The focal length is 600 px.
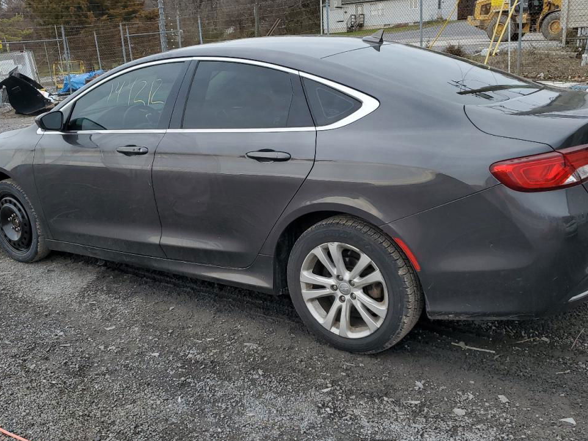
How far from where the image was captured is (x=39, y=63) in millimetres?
25912

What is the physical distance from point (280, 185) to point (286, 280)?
586mm

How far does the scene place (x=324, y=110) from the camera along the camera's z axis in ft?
9.87

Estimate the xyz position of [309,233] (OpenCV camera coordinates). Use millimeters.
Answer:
(80, 66, 3024)

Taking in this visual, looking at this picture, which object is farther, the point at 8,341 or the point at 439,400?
the point at 8,341

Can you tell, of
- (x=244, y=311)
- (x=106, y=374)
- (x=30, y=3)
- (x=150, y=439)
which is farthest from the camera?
(x=30, y=3)

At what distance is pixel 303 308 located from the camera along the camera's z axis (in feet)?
10.4

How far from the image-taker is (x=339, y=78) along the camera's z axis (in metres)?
3.02

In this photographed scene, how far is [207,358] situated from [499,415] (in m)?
1.47

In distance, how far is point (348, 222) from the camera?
9.54 feet

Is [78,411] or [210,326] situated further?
[210,326]

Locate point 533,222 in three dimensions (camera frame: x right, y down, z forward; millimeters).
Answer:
(994, 8, 2495)

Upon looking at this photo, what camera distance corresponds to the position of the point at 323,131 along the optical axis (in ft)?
9.72

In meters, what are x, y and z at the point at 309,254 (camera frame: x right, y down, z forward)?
(0.08, 0.17, 3.05)

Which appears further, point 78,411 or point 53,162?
point 53,162

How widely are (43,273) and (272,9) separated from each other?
19.8 meters

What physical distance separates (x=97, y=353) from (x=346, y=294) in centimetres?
142

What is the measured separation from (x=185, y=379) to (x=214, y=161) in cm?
116

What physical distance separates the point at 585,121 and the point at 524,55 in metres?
14.9

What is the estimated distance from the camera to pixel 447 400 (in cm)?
271

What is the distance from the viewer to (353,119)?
2915mm

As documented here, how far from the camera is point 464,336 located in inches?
127

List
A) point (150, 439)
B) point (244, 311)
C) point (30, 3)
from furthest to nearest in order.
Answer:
point (30, 3) → point (244, 311) → point (150, 439)
